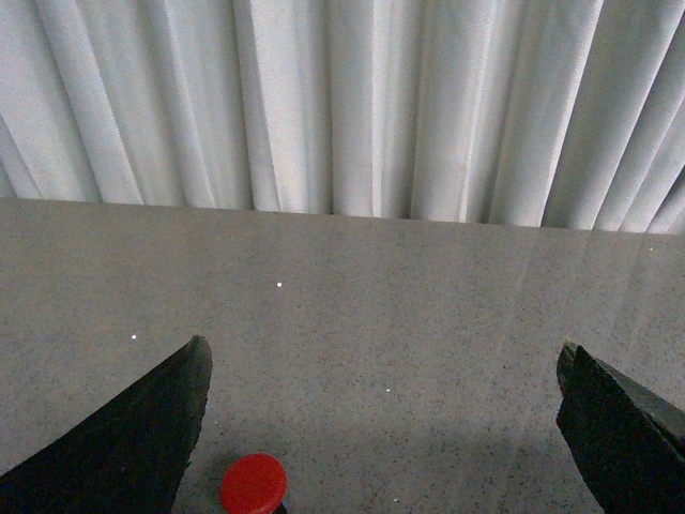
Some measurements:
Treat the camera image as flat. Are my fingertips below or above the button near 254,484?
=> above
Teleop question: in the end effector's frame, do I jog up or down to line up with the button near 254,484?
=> down
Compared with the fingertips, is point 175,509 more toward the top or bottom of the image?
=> bottom
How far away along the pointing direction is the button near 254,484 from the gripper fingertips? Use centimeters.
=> roughly 7.4 cm
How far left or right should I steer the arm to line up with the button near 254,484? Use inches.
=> 2.4 in to the left
